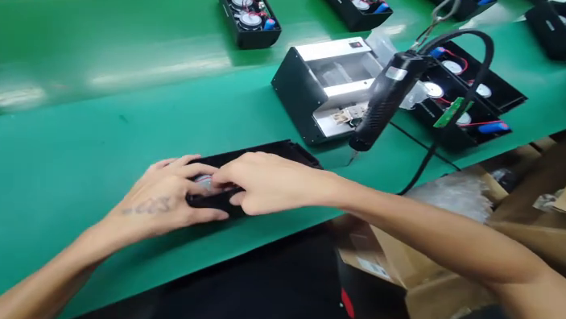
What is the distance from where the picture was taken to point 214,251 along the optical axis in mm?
384

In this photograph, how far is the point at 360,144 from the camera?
40.7cm

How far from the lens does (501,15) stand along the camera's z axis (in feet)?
2.551

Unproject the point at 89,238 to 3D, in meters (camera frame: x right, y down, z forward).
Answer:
(-0.182, 0.098, 0.241)

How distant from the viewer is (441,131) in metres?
0.572

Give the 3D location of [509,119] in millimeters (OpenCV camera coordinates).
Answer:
(509, -128, 642)

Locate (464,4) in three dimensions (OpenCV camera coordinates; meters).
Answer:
(0.516, -0.575, 0.686)

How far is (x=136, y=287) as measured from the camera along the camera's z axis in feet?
1.175

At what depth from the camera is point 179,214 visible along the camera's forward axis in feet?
0.909

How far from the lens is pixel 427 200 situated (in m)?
0.959

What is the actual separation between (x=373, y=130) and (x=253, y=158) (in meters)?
0.200

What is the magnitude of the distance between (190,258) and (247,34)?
0.532m

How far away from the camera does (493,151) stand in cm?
59.7

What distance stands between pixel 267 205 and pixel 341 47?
319 millimetres

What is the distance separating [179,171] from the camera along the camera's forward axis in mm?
309
